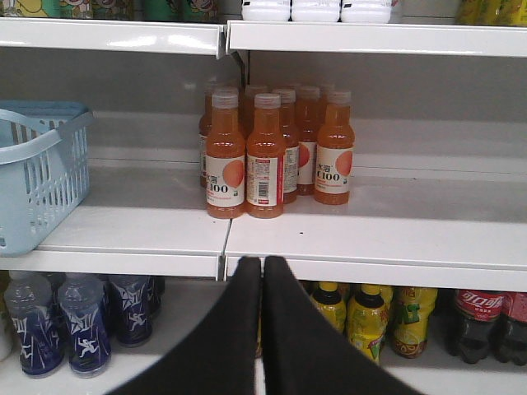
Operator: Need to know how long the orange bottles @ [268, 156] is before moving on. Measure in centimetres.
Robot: 20.0 cm.
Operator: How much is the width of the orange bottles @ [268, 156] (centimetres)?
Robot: Around 5.9 cm across.
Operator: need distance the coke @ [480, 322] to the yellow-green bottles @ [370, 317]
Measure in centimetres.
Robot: 23.2 cm or so.
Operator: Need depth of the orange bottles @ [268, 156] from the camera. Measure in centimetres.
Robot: Roughly 62.7 cm.
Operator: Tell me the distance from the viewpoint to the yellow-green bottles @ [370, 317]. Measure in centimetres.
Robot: Estimated at 66.1 cm.
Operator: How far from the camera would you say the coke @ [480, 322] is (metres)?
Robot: Somewhere near 0.736 m.
